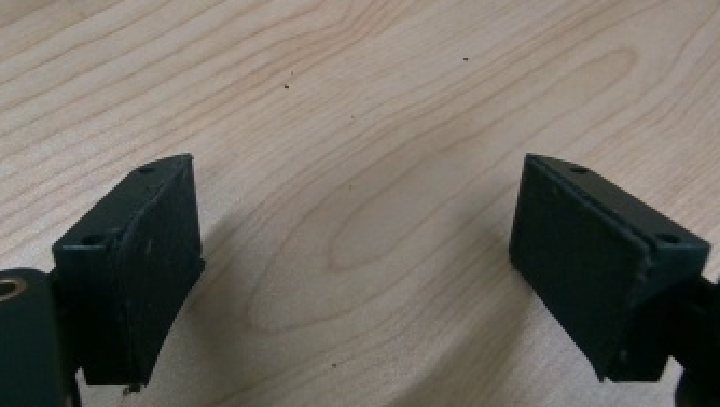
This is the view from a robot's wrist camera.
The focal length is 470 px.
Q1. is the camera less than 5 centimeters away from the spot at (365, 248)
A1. no

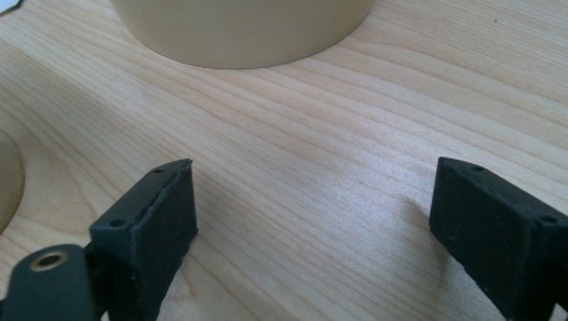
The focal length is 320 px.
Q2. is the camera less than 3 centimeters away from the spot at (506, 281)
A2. no

